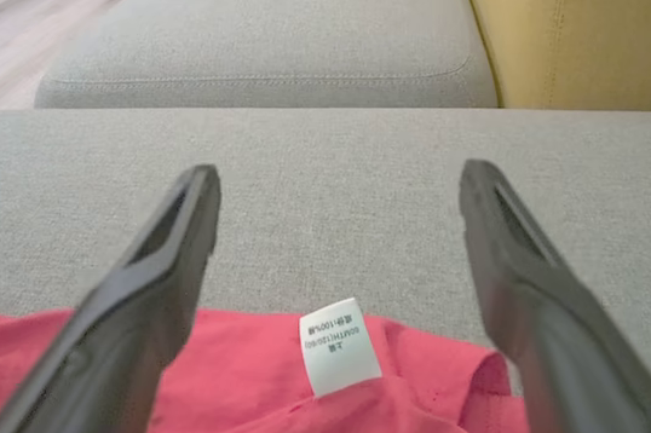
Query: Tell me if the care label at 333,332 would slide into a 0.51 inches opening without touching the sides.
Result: Nope.
